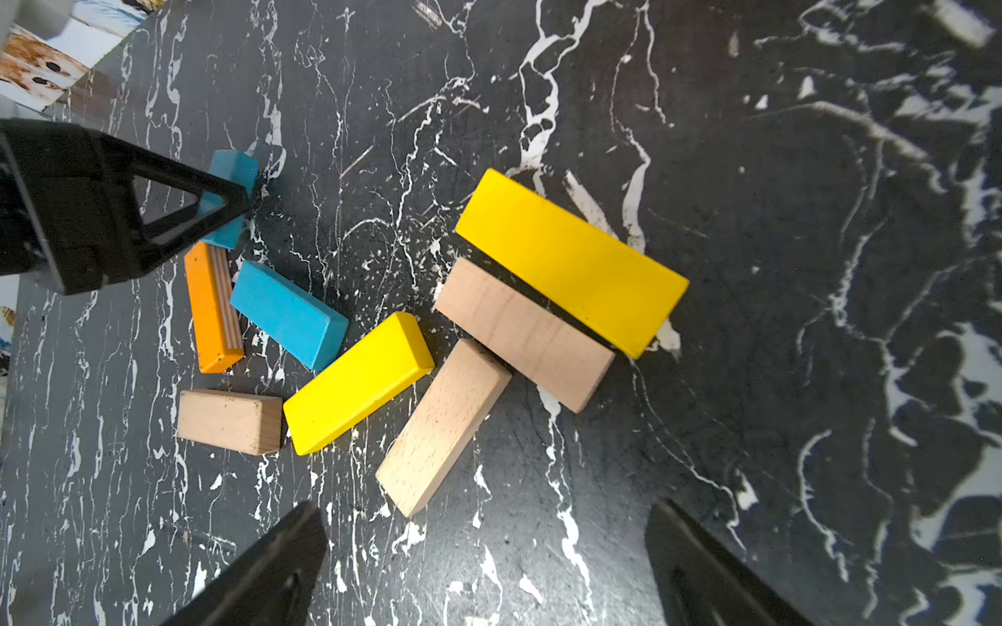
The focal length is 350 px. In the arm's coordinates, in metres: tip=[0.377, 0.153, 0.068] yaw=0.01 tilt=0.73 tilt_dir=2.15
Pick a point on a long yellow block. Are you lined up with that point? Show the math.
Long yellow block: pixel (572, 260)
Going straight down, the gripper lands at: (547, 466)
Error right in the picture: about 0.016 m
Error up in the picture: about 0.076 m
Picture right, in the arm's axes = (cos(yaw), sin(yaw)) = (cos(0.01), sin(0.01)) = (1.000, 0.010)
Picture up, in the arm's axes = (-sin(yaw), cos(yaw)) = (-0.010, 1.000)
Move = error right * picture right + error up * picture up = 0.016 * (1.000, 0.010) + 0.076 * (-0.010, 1.000) = (0.015, 0.076) m
Goal = tip + move = (0.377, 0.153) + (0.015, 0.076) = (0.392, 0.229) m
Distance to move = sqrt(0.015^2 + 0.076^2) = 0.077 m
Lined up (within 0.02 m)? 0.077 >= 0.02, so no
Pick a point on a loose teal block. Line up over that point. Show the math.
Loose teal block: pixel (286, 314)
Going straight down, the gripper lands at: (547, 466)
Error right in the picture: about -0.150 m
Error up in the picture: about 0.066 m
Picture right, in the arm's axes = (cos(yaw), sin(yaw)) = (cos(0.01), sin(0.01)) = (1.000, 0.010)
Picture up, in the arm's axes = (-sin(yaw), cos(yaw)) = (-0.010, 1.000)
Move = error right * picture right + error up * picture up = -0.150 * (1.000, 0.010) + 0.066 * (-0.010, 1.000) = (-0.151, 0.065) m
Goal = tip + move = (0.377, 0.153) + (-0.151, 0.065) = (0.226, 0.218) m
Distance to move = sqrt((-0.151)^2 + 0.065^2) = 0.164 m
Lined up before moving (within 0.02 m)? 0.164 >= 0.02, so no
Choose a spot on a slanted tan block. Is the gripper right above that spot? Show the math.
Slanted tan block: pixel (441, 425)
Going straight down, the gripper lands at: (547, 466)
Error right in the picture: about -0.043 m
Error up in the picture: about 0.014 m
Picture right, in the arm's axes = (cos(yaw), sin(yaw)) = (cos(0.01), sin(0.01)) = (1.000, 0.010)
Picture up, in the arm's axes = (-sin(yaw), cos(yaw)) = (-0.010, 1.000)
Move = error right * picture right + error up * picture up = -0.043 * (1.000, 0.010) + 0.014 * (-0.010, 1.000) = (-0.043, 0.014) m
Goal = tip + move = (0.377, 0.153) + (-0.043, 0.014) = (0.334, 0.167) m
Distance to move = sqrt((-0.043)^2 + 0.014^2) = 0.045 m
Lined up (within 0.02 m)? 0.045 >= 0.02, so no
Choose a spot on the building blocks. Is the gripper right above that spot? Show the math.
Building blocks: pixel (379, 369)
Going straight down, the gripper lands at: (547, 466)
Error right in the picture: about -0.079 m
Error up in the picture: about 0.037 m
Picture right, in the arm's axes = (cos(yaw), sin(yaw)) = (cos(0.01), sin(0.01)) = (1.000, 0.010)
Picture up, in the arm's axes = (-sin(yaw), cos(yaw)) = (-0.010, 1.000)
Move = error right * picture right + error up * picture up = -0.079 * (1.000, 0.010) + 0.037 * (-0.010, 1.000) = (-0.079, 0.036) m
Goal = tip + move = (0.377, 0.153) + (-0.079, 0.036) = (0.298, 0.189) m
Distance to move = sqrt((-0.079)^2 + 0.036^2) = 0.087 m
Lined up (within 0.02 m)? 0.087 >= 0.02, so no
